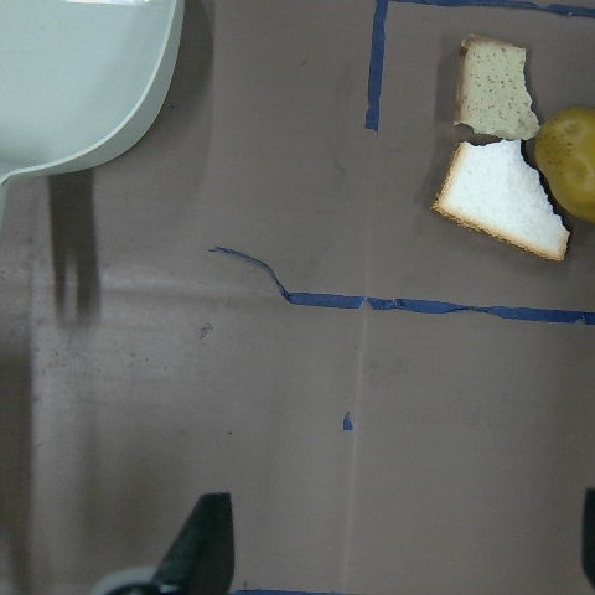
If a spotlight crossed the photo starting at the right edge, would it light the dustpan before or after lighting the centre? after
If x were measured rightward from the left edge, which of the dustpan and the image centre would have the higher x, the object or the centre? the centre
